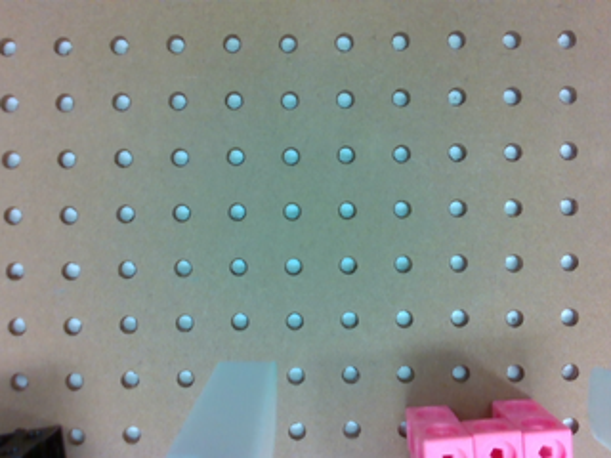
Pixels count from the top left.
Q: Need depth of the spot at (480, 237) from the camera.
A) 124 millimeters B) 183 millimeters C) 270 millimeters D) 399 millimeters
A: C) 270 millimeters
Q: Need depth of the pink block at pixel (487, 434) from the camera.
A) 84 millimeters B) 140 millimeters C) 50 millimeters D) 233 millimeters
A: D) 233 millimeters
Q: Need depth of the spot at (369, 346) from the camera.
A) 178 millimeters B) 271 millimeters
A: B) 271 millimeters
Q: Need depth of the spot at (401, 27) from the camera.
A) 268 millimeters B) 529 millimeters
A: A) 268 millimeters
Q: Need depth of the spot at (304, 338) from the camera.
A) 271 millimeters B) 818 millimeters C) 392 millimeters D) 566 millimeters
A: A) 271 millimeters
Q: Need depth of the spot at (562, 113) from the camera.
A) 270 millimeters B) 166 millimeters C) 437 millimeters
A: A) 270 millimeters
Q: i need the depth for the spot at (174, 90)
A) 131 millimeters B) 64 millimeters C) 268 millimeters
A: C) 268 millimeters
